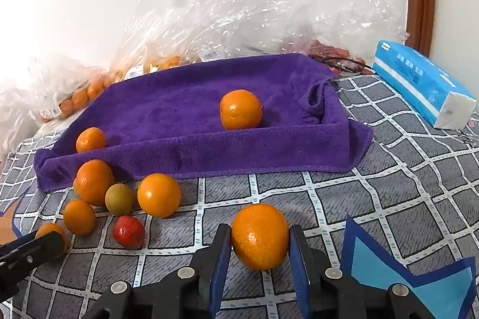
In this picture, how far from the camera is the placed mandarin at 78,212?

I'd estimate 13.5 centimeters.

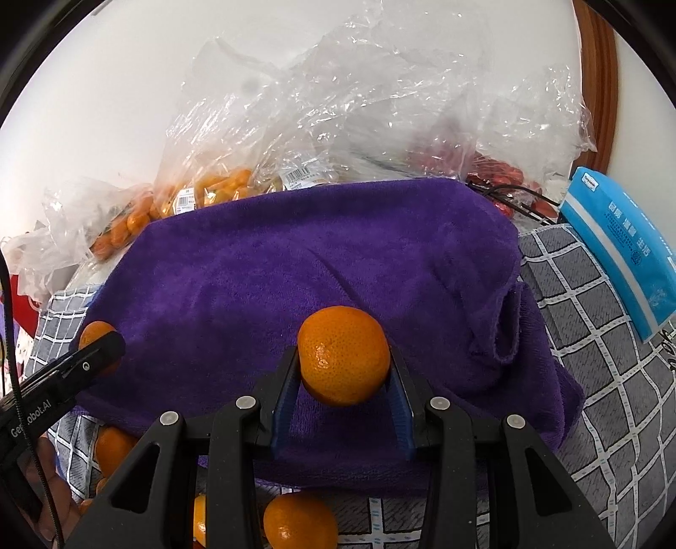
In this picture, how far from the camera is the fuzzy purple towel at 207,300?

I'd estimate 18.3 centimeters.

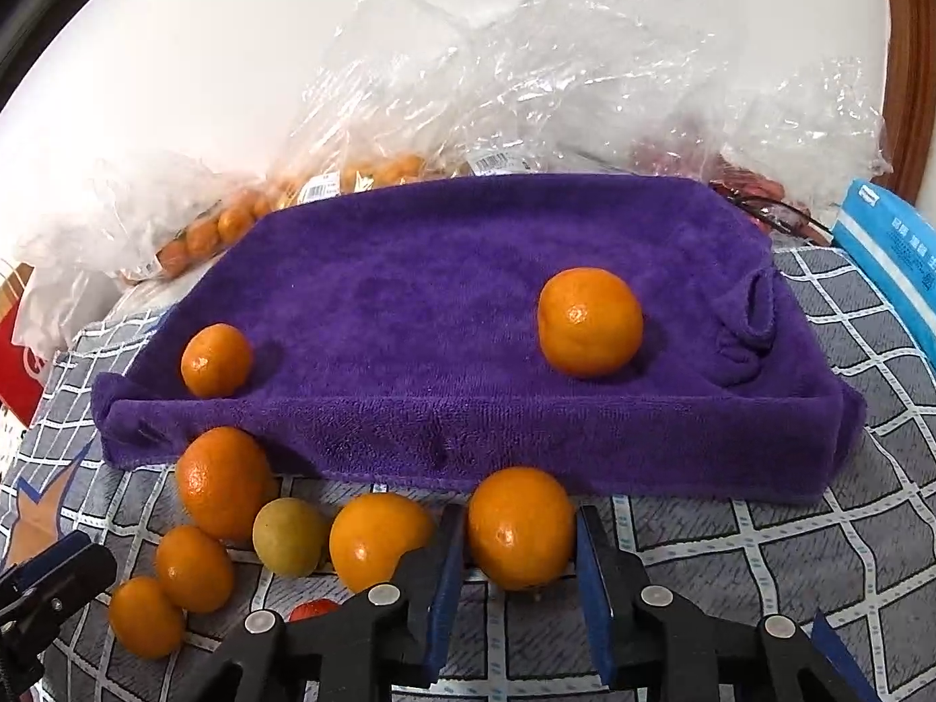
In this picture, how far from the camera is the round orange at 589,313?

I'd estimate 14.3 centimeters.

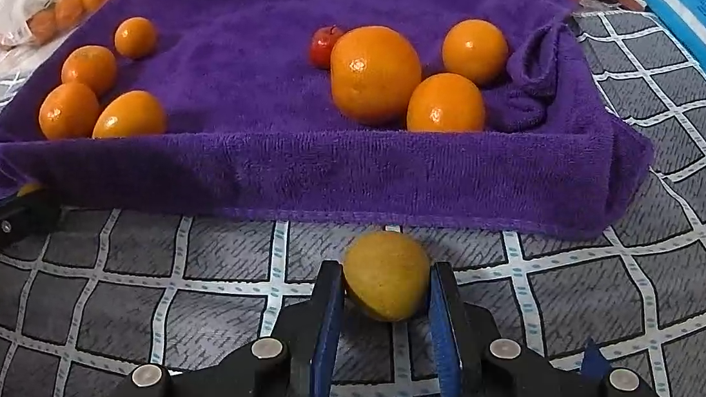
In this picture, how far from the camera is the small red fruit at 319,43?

I'd estimate 19.9 centimeters.

